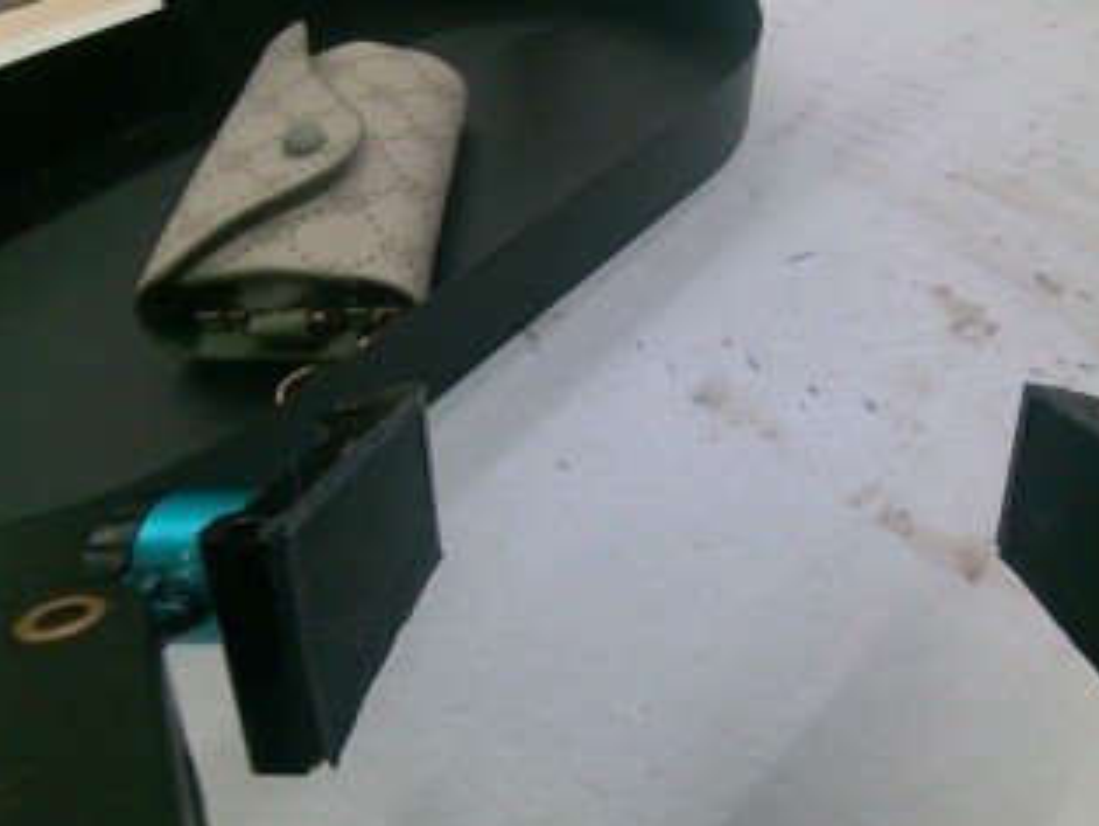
Q1. Do you know how wide the fabric pouch is (cm)?
A1. about 6.2 cm

